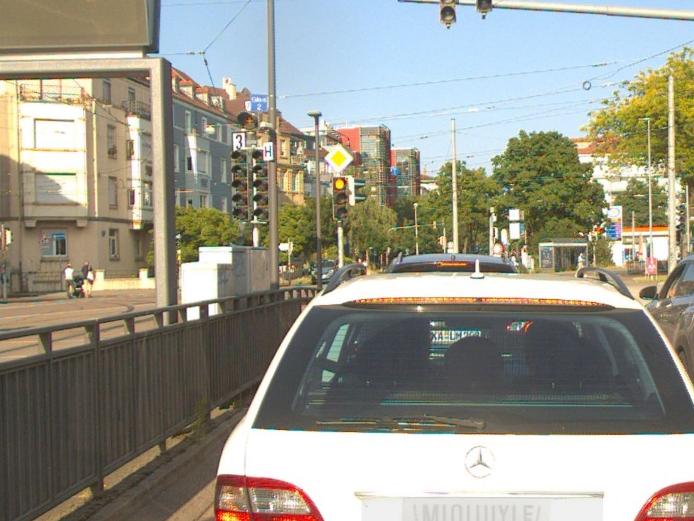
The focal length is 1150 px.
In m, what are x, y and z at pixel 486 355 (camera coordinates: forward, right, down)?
(3.36, 0.41, 0.27)

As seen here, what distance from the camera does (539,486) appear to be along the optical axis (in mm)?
3226

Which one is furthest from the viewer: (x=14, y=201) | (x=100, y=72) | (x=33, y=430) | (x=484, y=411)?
(x=14, y=201)

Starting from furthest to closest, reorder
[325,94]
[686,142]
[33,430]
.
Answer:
[686,142] > [325,94] > [33,430]

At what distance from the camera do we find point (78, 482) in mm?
6169

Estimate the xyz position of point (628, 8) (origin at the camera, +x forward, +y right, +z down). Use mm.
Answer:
(18856, 4706, -4024)

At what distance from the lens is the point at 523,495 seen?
127 inches

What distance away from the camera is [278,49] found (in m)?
14.0

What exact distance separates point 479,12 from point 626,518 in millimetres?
16329

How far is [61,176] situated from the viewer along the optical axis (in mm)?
76647

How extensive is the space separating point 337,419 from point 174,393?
199 inches

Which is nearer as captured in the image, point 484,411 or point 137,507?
point 484,411

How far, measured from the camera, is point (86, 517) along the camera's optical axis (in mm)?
6119

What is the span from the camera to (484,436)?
3.26 metres

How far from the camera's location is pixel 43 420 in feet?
18.8

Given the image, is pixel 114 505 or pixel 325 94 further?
pixel 325 94

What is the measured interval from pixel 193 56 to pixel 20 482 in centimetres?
1983

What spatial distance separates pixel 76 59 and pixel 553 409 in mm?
6337

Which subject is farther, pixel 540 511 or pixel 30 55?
pixel 30 55

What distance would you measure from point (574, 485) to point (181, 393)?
18.1 ft

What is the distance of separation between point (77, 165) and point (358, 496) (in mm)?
75836

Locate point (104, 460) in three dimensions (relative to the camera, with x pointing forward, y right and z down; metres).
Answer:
(6.56, -1.33, 1.06)

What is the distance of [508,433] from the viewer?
3.31 meters
